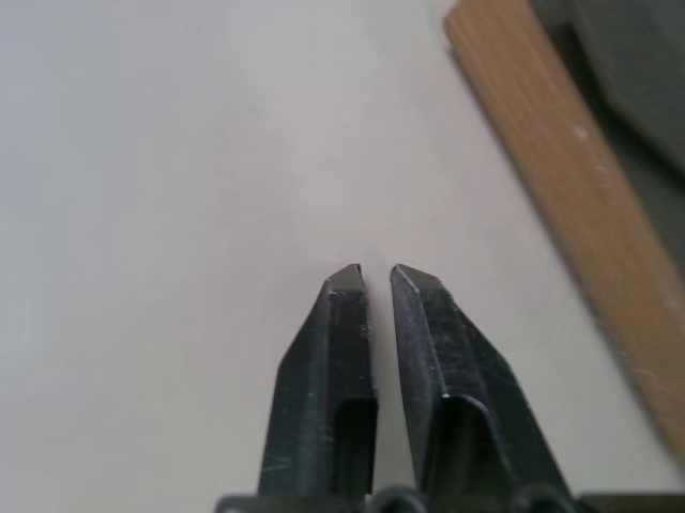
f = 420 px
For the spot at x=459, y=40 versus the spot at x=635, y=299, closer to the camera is the spot at x=635, y=299.
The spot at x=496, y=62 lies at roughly 12.3 cm from the camera.
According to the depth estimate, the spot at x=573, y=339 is 11.1 cm from the camera.
